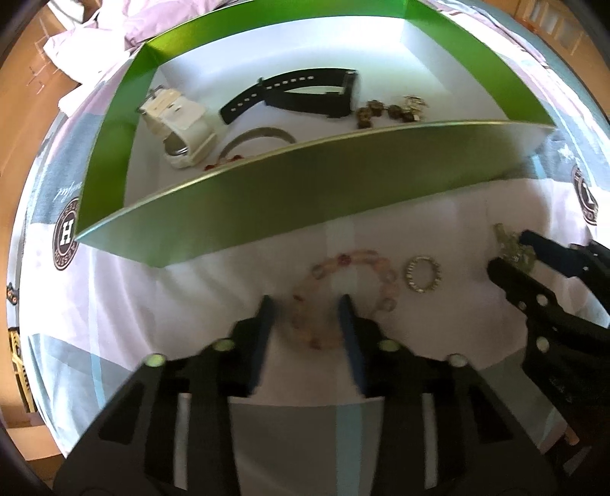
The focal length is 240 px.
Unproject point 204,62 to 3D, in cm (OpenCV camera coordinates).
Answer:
(-10.1, -18.1, 16.8)

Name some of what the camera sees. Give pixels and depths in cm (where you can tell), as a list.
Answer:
- white watch [178,122]: 9.8 cm
- green box [266,213]: 10.2 cm
- metal bangle [259,134]
- black watch [305,91]
- dark bead bracelet [385,111]
- pink bead bracelet [324,339]

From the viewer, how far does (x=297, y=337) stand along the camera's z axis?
0.12 m

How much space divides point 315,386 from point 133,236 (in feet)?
0.38

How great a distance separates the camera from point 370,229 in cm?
12.9

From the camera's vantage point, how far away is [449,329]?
11.0 centimetres

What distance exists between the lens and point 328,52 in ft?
0.59

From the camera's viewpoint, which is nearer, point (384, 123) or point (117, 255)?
point (117, 255)

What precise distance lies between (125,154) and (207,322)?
0.12 m

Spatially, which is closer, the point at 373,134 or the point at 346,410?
the point at 373,134

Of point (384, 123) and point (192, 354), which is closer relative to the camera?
point (192, 354)

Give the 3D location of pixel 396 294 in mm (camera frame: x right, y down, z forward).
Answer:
(50, 28, 119)

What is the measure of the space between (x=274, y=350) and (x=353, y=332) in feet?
0.17

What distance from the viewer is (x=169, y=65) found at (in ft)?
0.50

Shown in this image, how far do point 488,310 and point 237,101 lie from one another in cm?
22.7

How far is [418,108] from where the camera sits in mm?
144

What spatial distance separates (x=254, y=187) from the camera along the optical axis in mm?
78

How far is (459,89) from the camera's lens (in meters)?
0.14
